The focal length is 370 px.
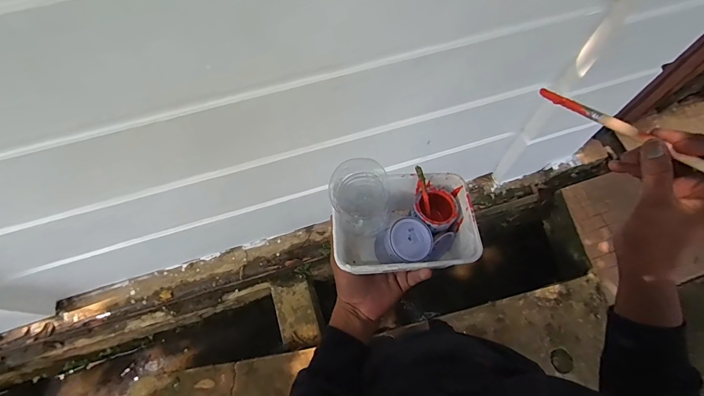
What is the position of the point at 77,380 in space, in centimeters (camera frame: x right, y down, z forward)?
(-131.5, 87.2, 180.9)

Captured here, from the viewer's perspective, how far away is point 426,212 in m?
0.473

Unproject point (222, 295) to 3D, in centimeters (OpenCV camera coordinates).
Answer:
(-53.7, 40.5, 155.0)

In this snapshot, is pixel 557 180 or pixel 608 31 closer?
pixel 608 31

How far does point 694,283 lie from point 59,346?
2.519 metres

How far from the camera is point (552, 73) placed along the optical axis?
106.7 centimetres

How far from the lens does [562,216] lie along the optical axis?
159.1cm

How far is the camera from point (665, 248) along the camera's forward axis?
32.5 cm

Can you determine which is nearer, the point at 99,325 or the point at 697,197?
the point at 697,197

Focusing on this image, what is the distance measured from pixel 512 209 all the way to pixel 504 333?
548 mm

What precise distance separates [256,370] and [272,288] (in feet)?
1.034

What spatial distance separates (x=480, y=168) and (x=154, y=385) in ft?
5.238

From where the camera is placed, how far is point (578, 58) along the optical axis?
1.013 metres

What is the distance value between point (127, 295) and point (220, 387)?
0.565 metres

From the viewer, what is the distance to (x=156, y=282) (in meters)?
1.562

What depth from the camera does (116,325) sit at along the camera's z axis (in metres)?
1.521

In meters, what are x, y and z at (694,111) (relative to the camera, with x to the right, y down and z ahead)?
(1.520, -0.384, 1.578)

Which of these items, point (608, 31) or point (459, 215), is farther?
point (608, 31)

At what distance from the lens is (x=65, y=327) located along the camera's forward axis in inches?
59.77

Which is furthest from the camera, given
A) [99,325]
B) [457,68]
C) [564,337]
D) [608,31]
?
[99,325]

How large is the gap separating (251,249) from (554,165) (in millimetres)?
1393

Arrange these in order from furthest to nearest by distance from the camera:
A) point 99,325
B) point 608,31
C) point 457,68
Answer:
point 99,325, point 457,68, point 608,31

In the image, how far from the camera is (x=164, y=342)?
184.5 cm
